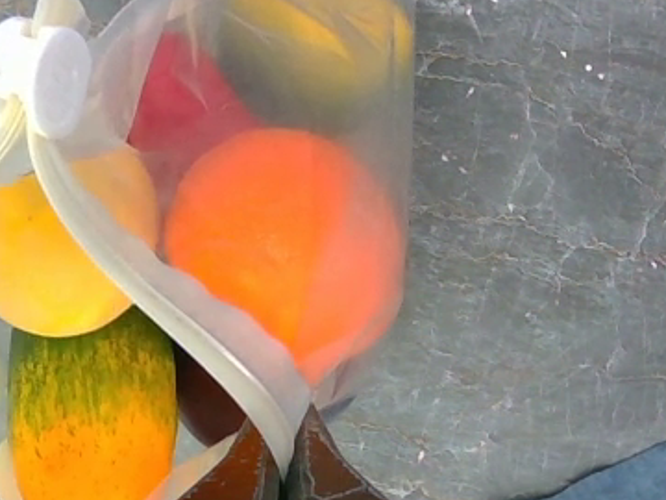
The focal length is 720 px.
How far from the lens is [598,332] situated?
1.230 feet

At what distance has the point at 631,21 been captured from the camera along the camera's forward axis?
352 millimetres

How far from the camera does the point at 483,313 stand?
0.369 meters

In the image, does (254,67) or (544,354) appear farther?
(544,354)

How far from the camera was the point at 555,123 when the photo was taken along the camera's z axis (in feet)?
1.172

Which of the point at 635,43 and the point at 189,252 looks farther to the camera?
the point at 635,43

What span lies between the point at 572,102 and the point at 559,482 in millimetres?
197

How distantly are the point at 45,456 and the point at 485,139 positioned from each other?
0.802 feet

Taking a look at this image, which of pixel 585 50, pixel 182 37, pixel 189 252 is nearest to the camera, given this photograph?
pixel 189 252

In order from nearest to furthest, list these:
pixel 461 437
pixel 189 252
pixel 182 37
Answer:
1. pixel 189 252
2. pixel 182 37
3. pixel 461 437

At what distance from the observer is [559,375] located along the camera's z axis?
0.377 meters

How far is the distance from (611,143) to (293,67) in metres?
0.157

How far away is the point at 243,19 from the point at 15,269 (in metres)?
0.179

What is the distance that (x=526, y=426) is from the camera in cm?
38.1

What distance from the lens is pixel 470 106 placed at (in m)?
0.353

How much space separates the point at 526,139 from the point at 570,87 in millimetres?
31

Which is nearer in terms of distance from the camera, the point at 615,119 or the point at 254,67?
the point at 254,67

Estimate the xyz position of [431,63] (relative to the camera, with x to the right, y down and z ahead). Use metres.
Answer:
(0.045, -0.085, 0.349)

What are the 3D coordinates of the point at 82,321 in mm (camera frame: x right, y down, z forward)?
(-76, 22, 214)

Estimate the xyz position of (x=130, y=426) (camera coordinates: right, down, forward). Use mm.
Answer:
(-64, 56, 221)

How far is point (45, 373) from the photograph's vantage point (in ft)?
0.724

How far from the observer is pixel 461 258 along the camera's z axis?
0.364 metres

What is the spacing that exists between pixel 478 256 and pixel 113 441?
21.1 cm
